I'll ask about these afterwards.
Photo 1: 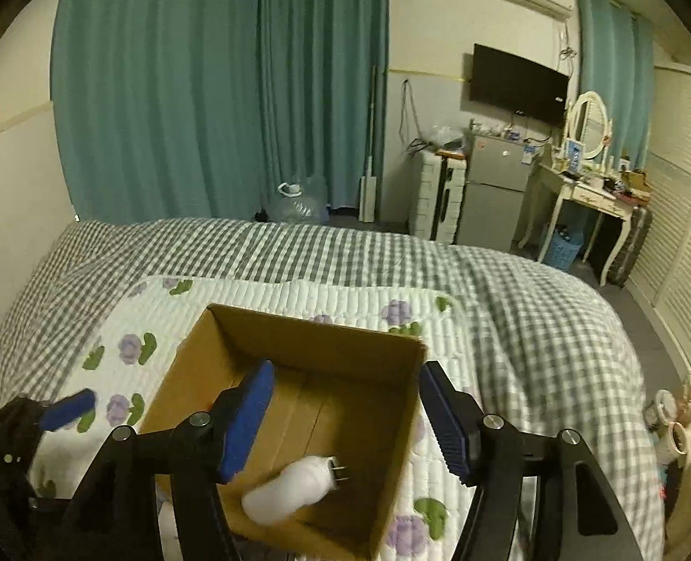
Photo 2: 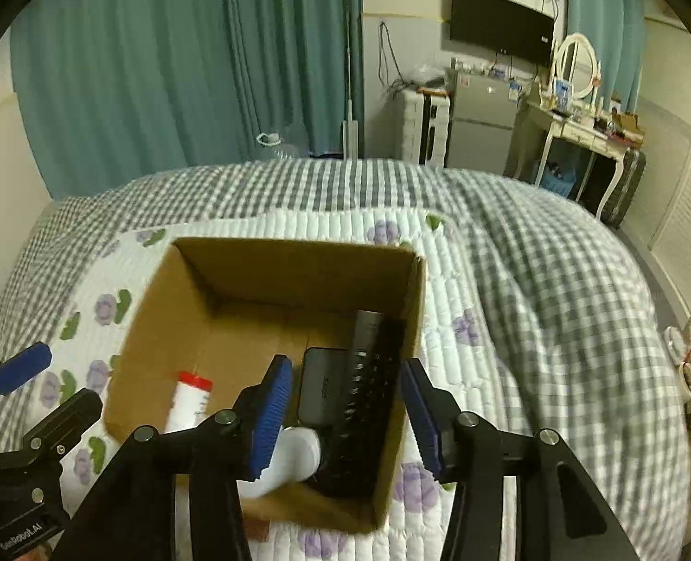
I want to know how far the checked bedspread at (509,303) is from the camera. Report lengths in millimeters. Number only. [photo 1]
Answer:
372
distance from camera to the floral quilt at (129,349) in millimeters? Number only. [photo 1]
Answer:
324
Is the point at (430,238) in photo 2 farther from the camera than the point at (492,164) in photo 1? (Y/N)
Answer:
N.
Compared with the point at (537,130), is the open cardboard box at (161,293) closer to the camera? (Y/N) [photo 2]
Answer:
Y.
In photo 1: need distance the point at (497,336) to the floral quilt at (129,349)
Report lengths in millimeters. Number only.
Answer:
520
